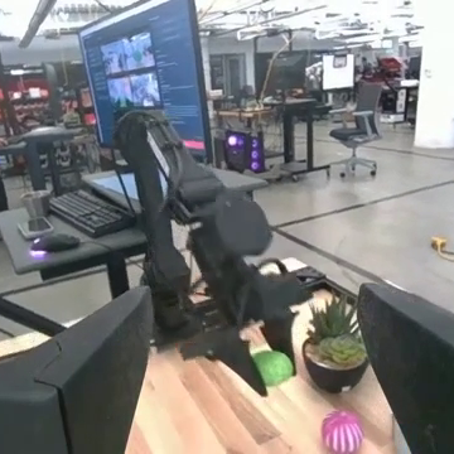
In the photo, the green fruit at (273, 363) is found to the right of the gripper.
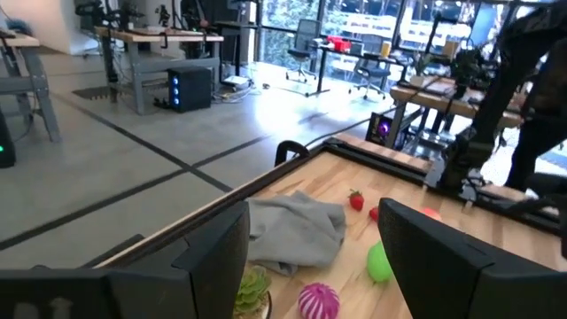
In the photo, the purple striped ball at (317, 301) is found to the right of the gripper.
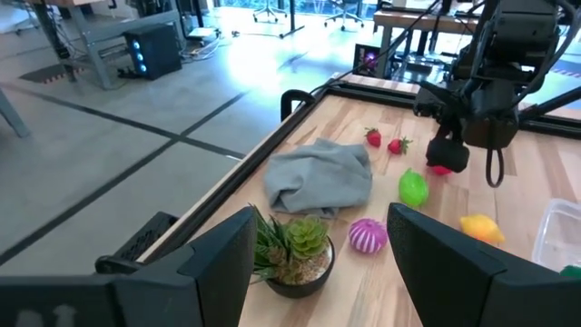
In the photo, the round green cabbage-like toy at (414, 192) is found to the right of the gripper.
